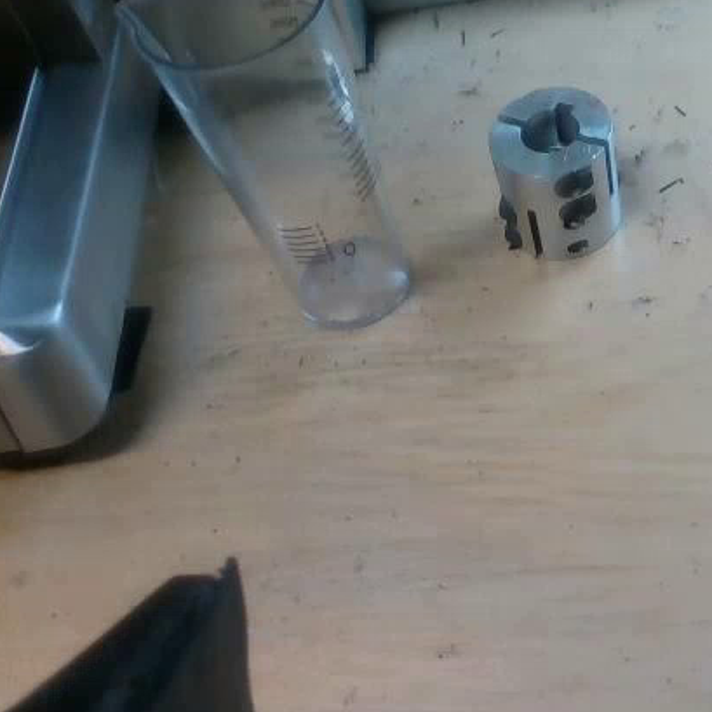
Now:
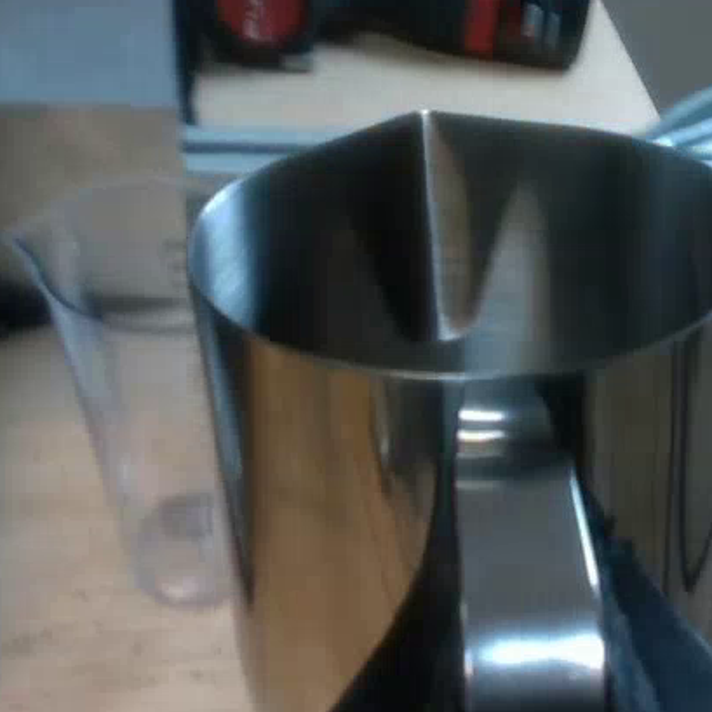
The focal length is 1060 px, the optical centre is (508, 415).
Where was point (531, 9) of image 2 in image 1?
out of view
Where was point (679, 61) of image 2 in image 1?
out of view
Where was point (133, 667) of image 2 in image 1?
[299, 376]
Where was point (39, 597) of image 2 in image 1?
[232, 326]
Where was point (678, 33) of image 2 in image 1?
out of view
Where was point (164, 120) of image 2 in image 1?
out of view
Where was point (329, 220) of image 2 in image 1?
out of view
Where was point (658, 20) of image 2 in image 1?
out of view
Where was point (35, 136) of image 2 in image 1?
out of view
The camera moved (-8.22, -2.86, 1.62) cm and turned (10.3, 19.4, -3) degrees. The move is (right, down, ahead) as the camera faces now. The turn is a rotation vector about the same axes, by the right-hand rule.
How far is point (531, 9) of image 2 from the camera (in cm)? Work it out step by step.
In image 1: out of view, so can't triangulate
Depth ≈ 51.2 cm
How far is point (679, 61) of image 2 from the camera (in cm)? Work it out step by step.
In image 1: out of view, so can't triangulate
Depth ≈ 123.0 cm
